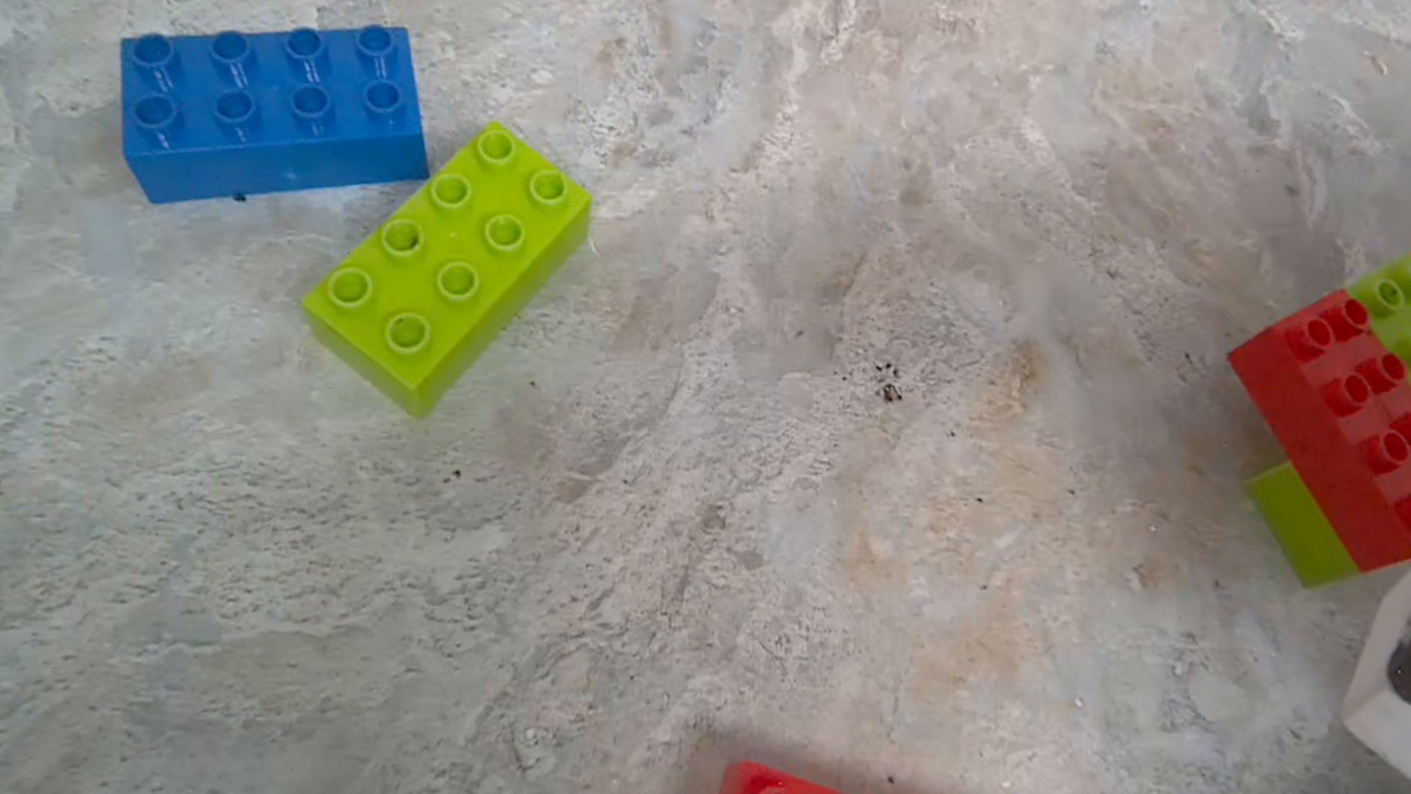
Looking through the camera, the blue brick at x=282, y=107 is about 22 cm away.
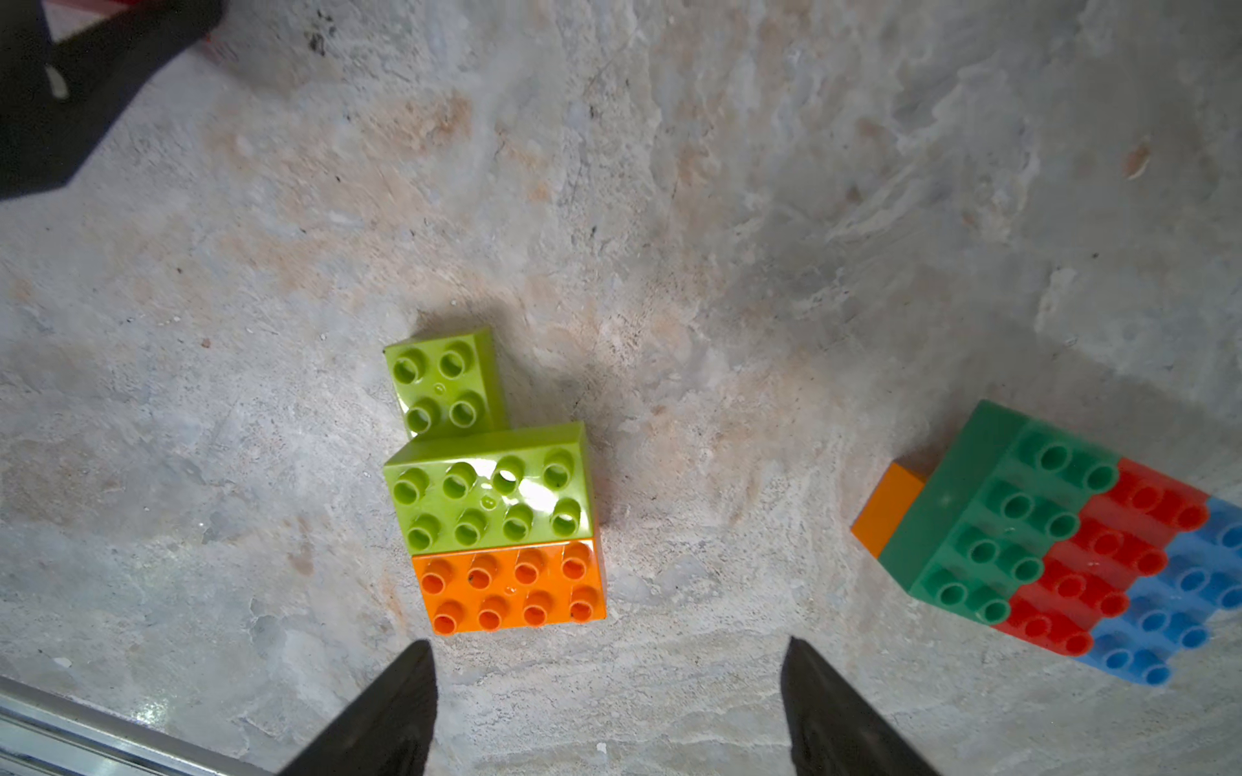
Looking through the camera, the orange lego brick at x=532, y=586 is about 15 cm away.
